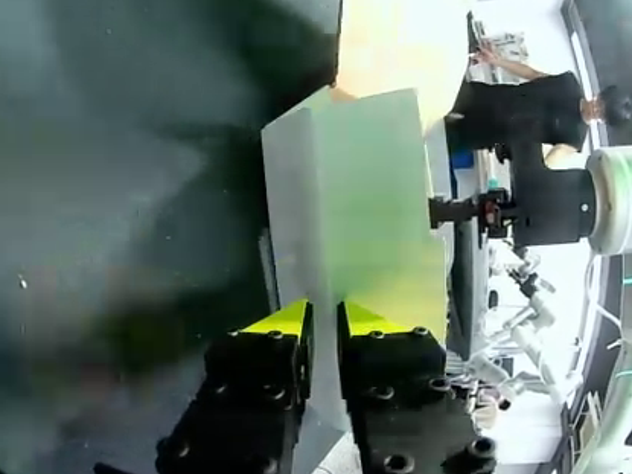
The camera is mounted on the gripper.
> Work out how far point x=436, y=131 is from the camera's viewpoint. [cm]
It's roughly 55.3 cm from the lens.
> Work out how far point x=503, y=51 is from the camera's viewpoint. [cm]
It's roughly 358.9 cm from the lens.
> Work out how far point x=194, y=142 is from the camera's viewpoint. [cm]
It's roughly 11.4 cm from the lens.
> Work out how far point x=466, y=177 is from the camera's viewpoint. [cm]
It's roughly 409.3 cm from the lens.
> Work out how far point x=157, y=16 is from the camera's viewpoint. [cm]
It's roughly 9.0 cm from the lens.
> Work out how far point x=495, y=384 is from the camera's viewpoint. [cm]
It's roughly 149.3 cm from the lens.
